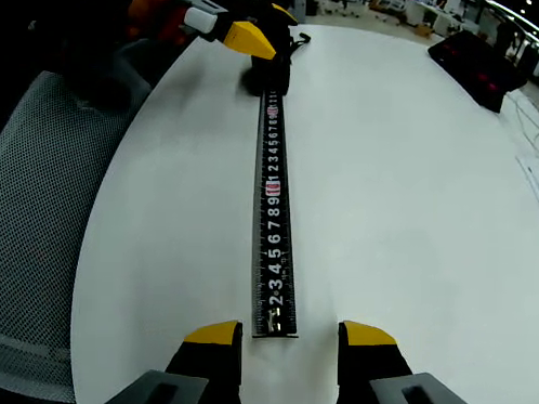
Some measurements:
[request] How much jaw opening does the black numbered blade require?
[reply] Approx. 0.025 m.
